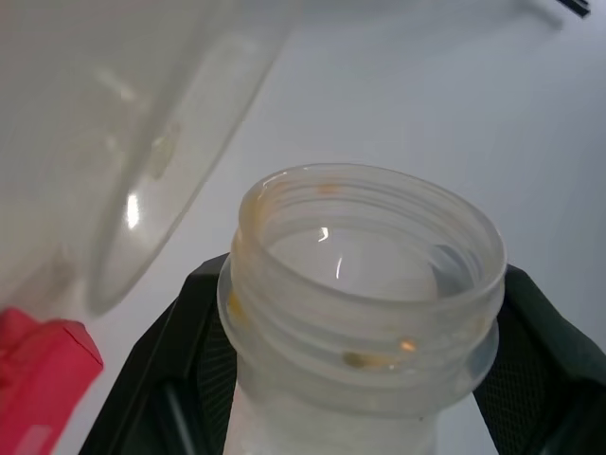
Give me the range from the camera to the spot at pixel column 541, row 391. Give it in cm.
6.3 centimetres

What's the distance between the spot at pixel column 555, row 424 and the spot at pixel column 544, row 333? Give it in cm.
1.5 centimetres

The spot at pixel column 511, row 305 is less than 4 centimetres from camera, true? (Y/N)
N

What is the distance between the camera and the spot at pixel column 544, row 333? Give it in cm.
6.5 centimetres

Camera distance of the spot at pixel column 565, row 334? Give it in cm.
6.5 centimetres

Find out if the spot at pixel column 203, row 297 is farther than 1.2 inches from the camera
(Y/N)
Y

